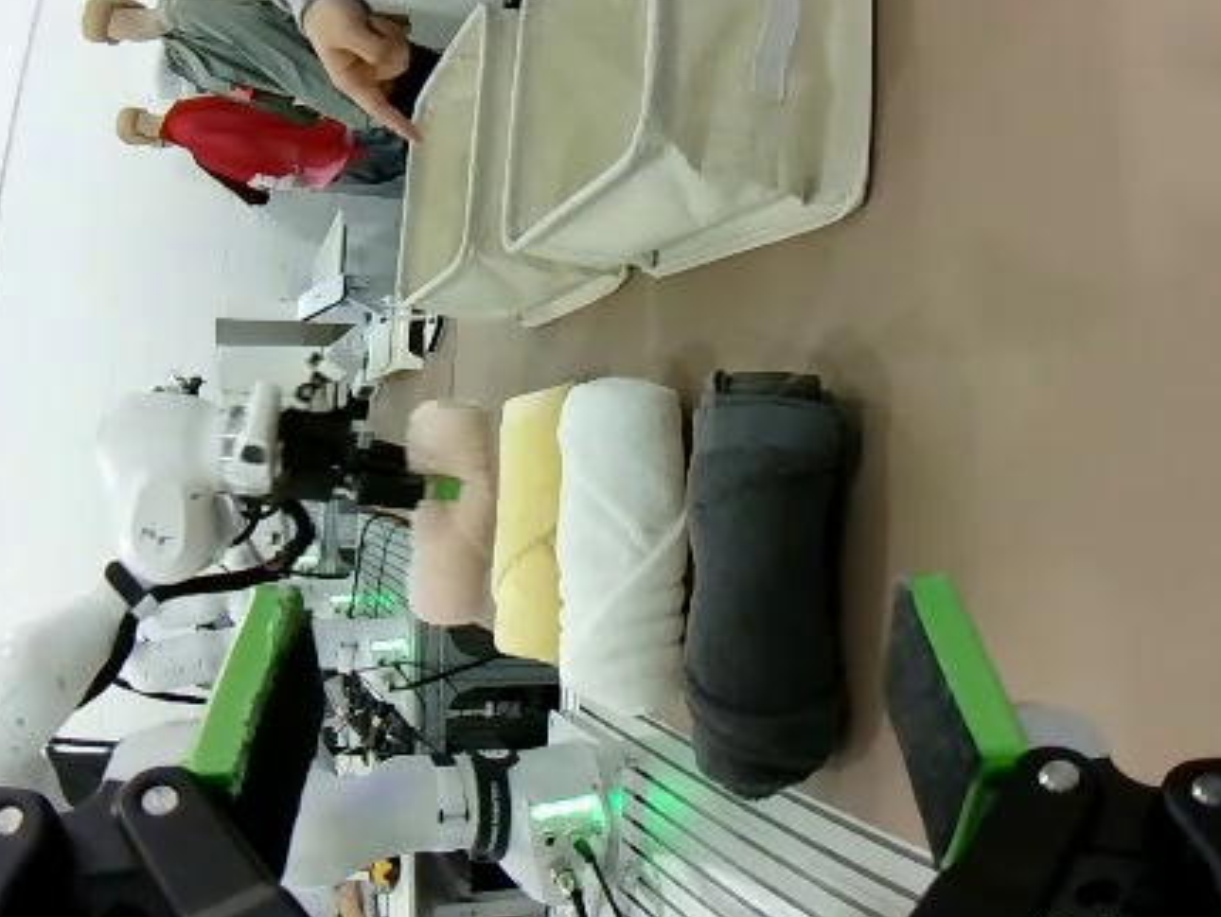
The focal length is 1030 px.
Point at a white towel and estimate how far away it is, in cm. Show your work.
Position in the image: (623, 529)
Edge pixels: (623, 381), (623, 711)
Apparent size = 711 - 381 = 330 px
True size ~ 21.2 cm
Depth = focal length * true size / apparent size = 1030 * 21.2 / 330 = 66.2 cm
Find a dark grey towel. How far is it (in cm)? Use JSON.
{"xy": [762, 660], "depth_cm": 47.0}
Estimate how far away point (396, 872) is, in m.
2.12
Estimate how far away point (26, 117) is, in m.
4.99
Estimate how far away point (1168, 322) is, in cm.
34.0
